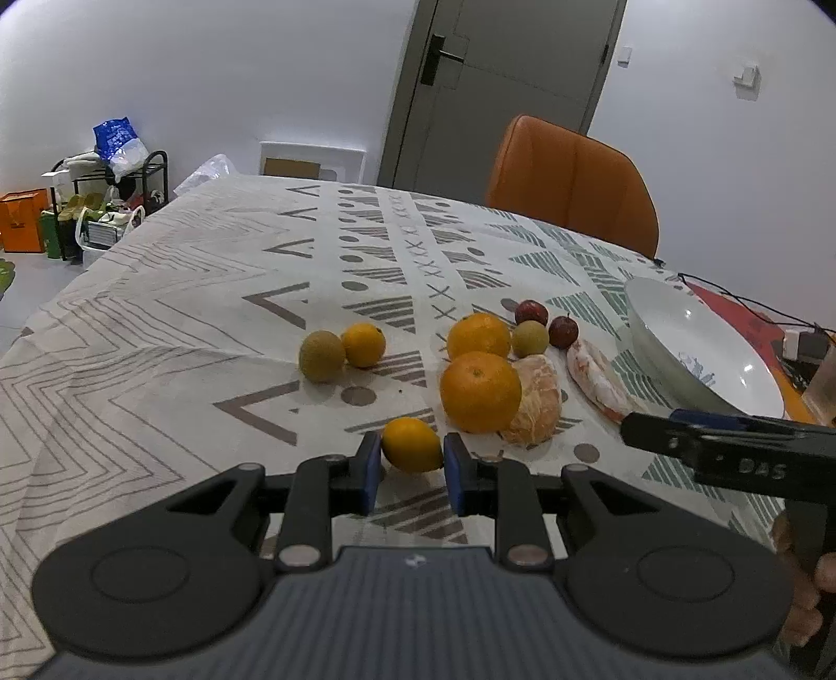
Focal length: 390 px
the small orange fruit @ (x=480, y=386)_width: 1.6 inches.
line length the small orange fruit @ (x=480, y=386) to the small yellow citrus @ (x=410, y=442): 2.1 inches.
